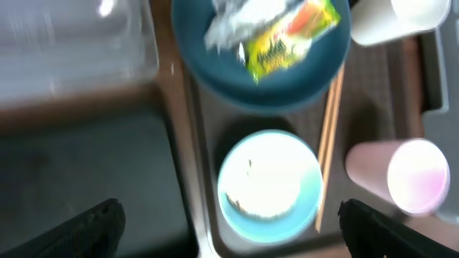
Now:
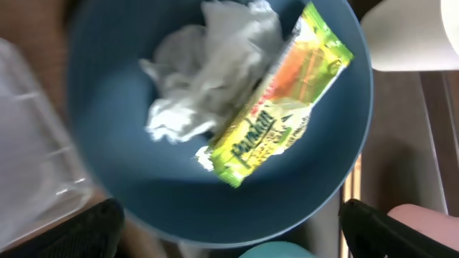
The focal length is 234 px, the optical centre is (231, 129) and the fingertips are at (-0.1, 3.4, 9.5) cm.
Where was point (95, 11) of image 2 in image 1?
out of view
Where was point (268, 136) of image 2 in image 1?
[280, 55]
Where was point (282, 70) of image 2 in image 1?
[295, 17]
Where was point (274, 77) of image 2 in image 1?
[291, 19]
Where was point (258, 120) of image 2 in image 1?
[276, 44]
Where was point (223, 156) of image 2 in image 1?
[251, 59]
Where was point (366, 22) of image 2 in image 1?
[354, 9]
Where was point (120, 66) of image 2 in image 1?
out of view
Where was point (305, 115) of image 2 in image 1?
[306, 47]
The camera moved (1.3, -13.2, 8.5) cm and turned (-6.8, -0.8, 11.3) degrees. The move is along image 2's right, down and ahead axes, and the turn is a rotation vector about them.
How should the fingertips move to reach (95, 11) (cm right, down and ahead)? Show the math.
Same point in image 1: out of view, so can't triangulate
Estimated depth ≈ 13.4 cm
Right of the camera ≈ -7.9 cm
Down from the camera ≈ -6.9 cm
From the fingertips = (right, down, depth) − fingertips = (-7.9, -6.9, 13.4) − (-0.1, 3.4, 9.5) = (-7.8, -10.3, 3.9) cm
Between the fingers? no
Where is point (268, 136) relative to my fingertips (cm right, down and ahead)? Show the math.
Same point in image 1: (280, 55)
Lens distortion: small
With the camera's turn undone = (280, 55) rotated by (6.8, 0.8, -11.3) degrees = (267, 14)
Parallax in y = 14 − 136 = -122 px
Pixels from centre = 14 − 129 = -115 px
Depth = (focal length × move down − pixels from centre × move ahead) / parallax = (234 × (-13.2) − (-115) × 8.5) / (-122) = (-3088.8 − (-977.5)) / (-122) = -2111.3 / (-122) = 17.3 cm
Right of the camera = (x − centre x) × depth / focal length = (268 − 231) × 17.3 / 234 = 2.7 cm
Down from the camera = (y − centre y) × depth / focal length = (136 − 129) × 17.3 / 234 = 0.5 cm
From the fingertips = (right, down, depth) − fingertips = (2.7, 0.5, 17.3) − (-0.1, 3.4, 9.5) = (2.8, -2.9, 7.8) cm
Between the fingers? no
